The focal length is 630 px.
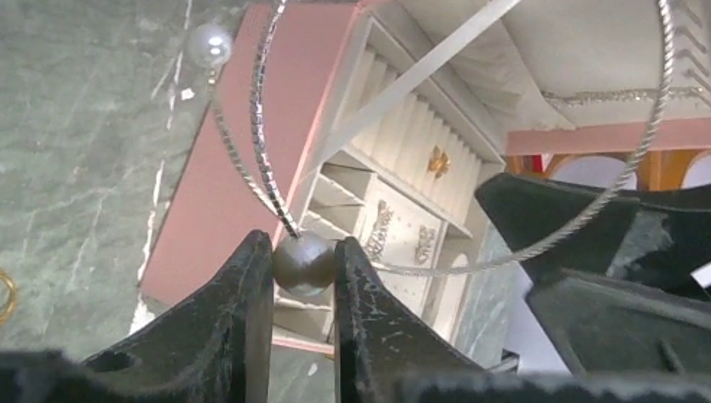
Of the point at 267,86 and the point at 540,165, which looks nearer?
the point at 267,86

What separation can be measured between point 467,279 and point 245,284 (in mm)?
384

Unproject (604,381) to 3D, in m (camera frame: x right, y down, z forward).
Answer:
(0.013, 0.010, 0.034)

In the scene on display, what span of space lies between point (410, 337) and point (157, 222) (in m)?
0.27

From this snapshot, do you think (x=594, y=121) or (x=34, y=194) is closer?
(x=34, y=194)

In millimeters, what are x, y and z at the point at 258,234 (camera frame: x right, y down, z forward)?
(-21, 7, 136)

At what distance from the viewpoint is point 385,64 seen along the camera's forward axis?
1.175 ft

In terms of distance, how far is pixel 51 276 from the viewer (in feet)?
0.94

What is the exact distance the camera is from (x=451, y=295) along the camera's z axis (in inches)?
17.96

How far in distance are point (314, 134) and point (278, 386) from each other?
22.6 centimetres

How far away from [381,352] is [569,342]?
9.9 cm

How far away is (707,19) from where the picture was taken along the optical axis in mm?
309

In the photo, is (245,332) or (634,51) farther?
(634,51)

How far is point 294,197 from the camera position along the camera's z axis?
0.978ft

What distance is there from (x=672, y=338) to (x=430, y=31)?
0.23m

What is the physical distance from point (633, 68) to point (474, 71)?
94 mm

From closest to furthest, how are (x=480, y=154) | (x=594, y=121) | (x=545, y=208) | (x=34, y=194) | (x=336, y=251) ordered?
(x=336, y=251) → (x=545, y=208) → (x=34, y=194) → (x=594, y=121) → (x=480, y=154)

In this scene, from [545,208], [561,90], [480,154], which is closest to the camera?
[545,208]

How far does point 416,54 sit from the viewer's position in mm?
367

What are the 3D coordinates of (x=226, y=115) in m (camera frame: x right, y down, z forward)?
(-0.069, -0.046, 0.331)

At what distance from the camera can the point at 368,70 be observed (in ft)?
1.14

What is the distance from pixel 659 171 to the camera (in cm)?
65.8

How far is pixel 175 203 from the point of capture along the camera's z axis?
337mm
